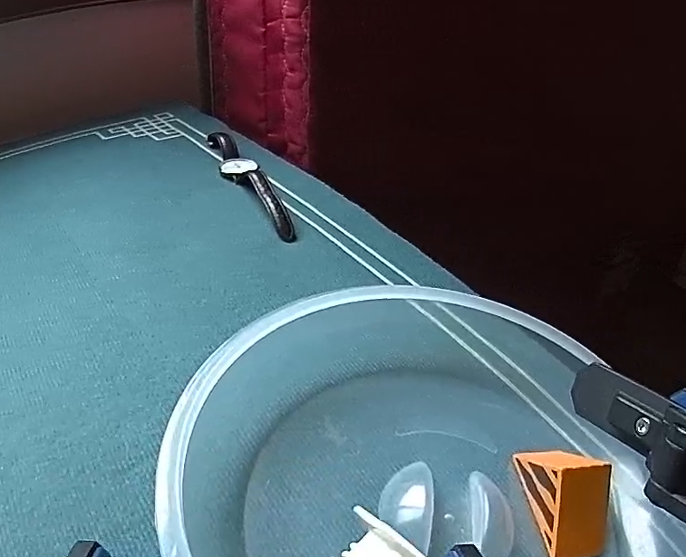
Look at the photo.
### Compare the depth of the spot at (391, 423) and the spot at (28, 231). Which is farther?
Of the pair the spot at (391, 423) and the spot at (28, 231), the one farther out is the spot at (28, 231).

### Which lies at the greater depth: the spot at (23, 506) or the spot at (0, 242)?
Depth comparison of the spot at (23, 506) and the spot at (0, 242): the farther is the spot at (0, 242).

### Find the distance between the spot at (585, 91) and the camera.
Seen from the camera, the spot at (585, 91) lies at a depth of 695 millimeters.

